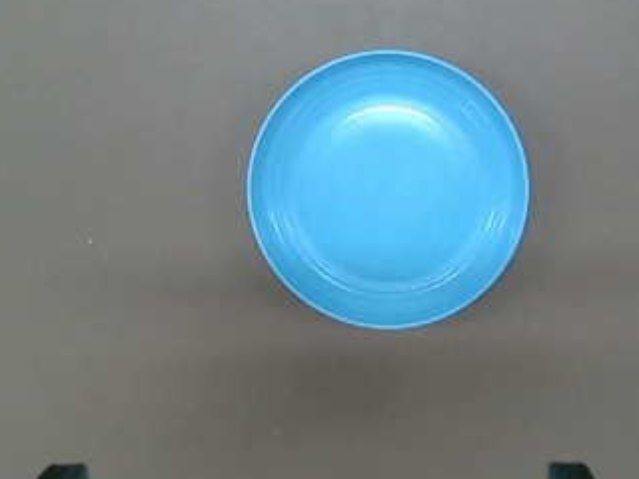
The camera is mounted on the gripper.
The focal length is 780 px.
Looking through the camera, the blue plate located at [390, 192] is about 56.4 centimetres away.
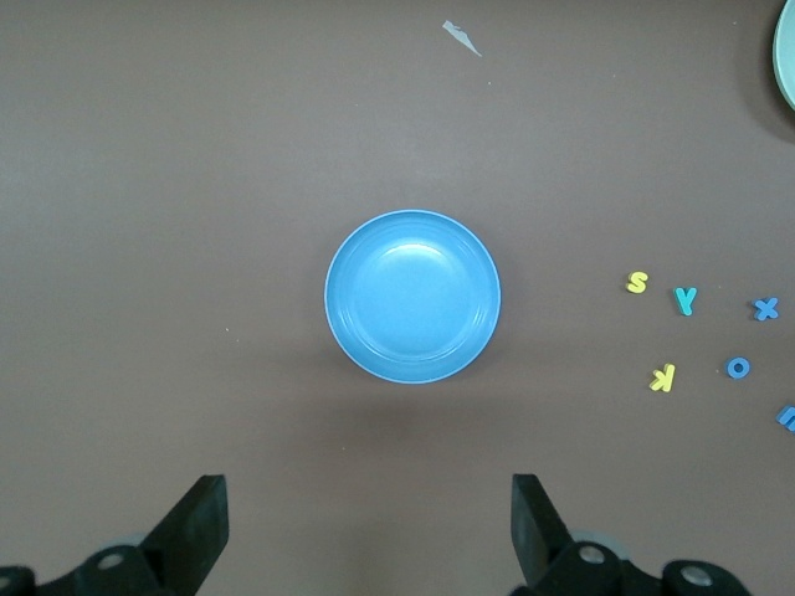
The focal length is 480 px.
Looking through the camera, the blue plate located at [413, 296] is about 56.2 centimetres away.
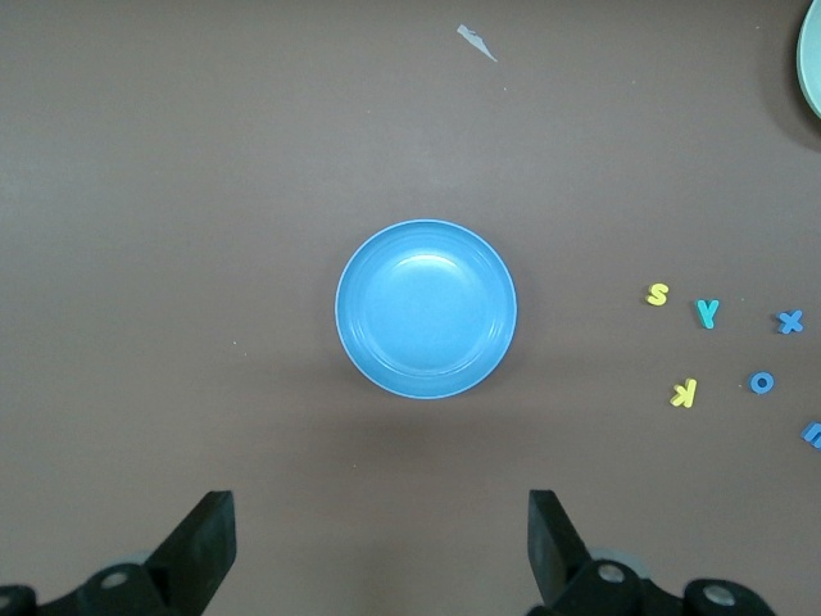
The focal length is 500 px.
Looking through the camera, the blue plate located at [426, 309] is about 56.3 centimetres away.
